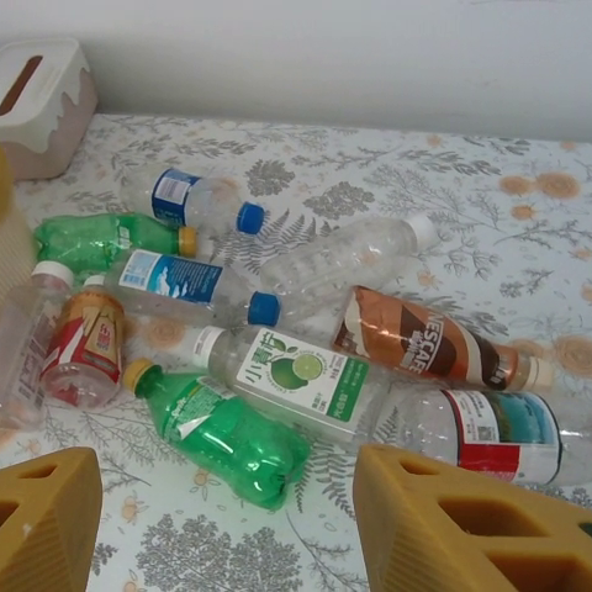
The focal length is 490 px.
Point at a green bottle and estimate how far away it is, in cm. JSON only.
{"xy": [252, 450], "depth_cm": 34.2}
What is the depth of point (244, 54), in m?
0.62
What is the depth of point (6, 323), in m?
0.43
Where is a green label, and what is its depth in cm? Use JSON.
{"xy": [301, 373], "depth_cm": 38.3}
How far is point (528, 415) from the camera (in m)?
0.32
